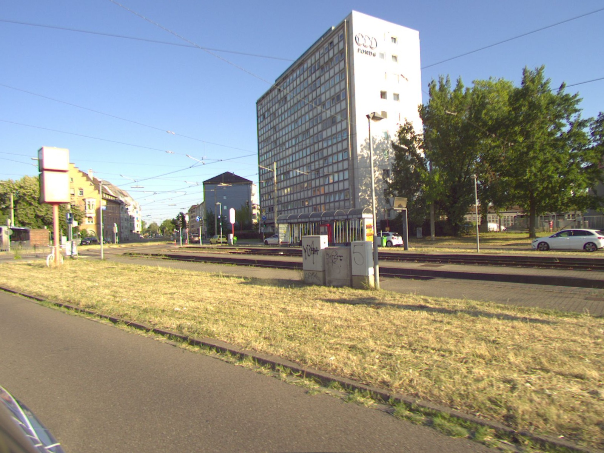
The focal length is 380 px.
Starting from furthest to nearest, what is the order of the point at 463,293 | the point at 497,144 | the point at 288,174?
1. the point at 288,174
2. the point at 497,144
3. the point at 463,293

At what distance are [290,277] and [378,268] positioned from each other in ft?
14.6

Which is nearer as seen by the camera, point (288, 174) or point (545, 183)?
point (545, 183)

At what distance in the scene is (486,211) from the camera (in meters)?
39.9

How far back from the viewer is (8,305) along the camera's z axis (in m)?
8.71

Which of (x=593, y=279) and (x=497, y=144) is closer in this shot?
(x=593, y=279)

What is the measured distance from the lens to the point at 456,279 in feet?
39.9

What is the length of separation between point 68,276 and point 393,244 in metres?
26.3

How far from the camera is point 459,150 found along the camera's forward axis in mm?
35631

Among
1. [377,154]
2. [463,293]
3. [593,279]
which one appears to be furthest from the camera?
[377,154]

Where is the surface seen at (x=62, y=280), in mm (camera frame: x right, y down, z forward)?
(-8114, 1780, 13255)

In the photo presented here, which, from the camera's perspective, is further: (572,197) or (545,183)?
(572,197)

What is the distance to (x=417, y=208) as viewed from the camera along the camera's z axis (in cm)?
3753

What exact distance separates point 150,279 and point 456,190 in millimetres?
35060

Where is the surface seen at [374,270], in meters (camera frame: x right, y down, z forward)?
(1.90, 1.12, 9.78)

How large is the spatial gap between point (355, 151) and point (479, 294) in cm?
4724

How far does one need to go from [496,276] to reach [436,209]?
29698 millimetres

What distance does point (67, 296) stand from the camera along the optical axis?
29.6 feet

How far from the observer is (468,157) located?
35.9 metres

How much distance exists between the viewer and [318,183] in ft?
207

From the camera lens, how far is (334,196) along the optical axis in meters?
59.0

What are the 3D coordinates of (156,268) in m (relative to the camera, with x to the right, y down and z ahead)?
(-6.72, 1.87, 17.80)

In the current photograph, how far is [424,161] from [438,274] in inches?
1193
